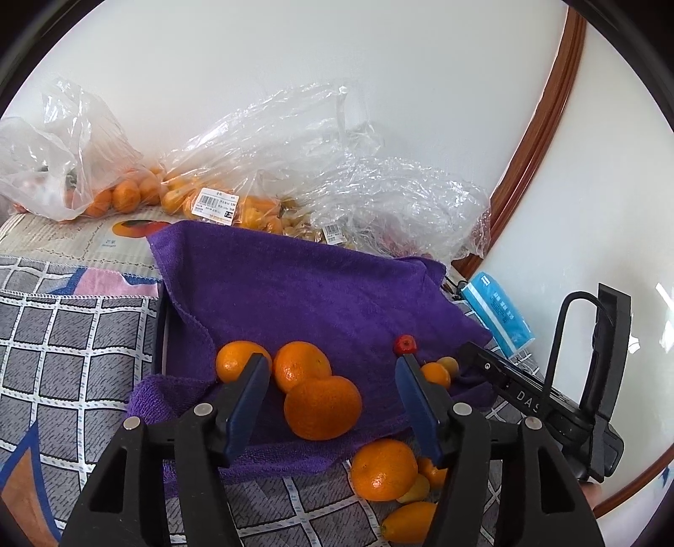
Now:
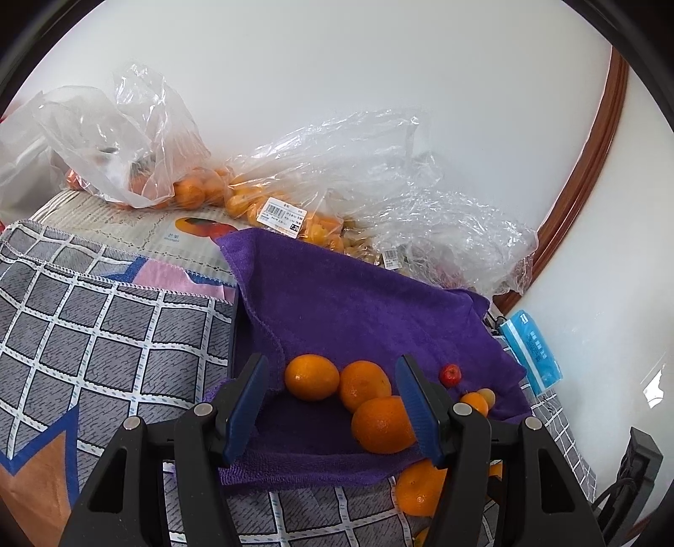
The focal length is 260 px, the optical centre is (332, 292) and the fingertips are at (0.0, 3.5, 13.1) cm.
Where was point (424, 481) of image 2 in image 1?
[375, 463]
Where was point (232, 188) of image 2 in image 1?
[166, 185]
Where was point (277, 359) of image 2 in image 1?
[208, 350]
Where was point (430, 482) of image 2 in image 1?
[383, 464]
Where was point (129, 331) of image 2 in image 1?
[72, 342]
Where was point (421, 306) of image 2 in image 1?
[369, 279]
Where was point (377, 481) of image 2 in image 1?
[326, 468]
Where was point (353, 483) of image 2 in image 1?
[301, 471]
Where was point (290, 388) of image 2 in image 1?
[222, 376]
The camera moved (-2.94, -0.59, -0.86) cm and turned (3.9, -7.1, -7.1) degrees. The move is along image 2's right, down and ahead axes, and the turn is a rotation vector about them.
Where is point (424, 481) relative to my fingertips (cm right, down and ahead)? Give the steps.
Same point in image 1: (375, 463)
Lens distortion: too large to triangulate
Depth: about 12.0 cm
Right of the camera: about 5.6 cm
Down from the camera: about 11.5 cm
From the fingertips = (right, down, depth) - fingertips = (5.6, 11.5, 12.0) - (0.0, 3.5, 13.1) = (5.6, 8.0, -1.1) cm
Between the fingers? no
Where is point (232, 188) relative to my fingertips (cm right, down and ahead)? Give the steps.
Same point in image 1: (166, 185)
Lens distortion: too large to triangulate
Depth: about 29.7 cm
Right of the camera: about -12.9 cm
Down from the camera: about -13.4 cm
From the fingertips = (right, down, depth) - fingertips = (-12.9, -13.4, 29.7) - (0.0, 3.5, 13.1) = (-12.9, -16.9, 16.6) cm
Between the fingers? no
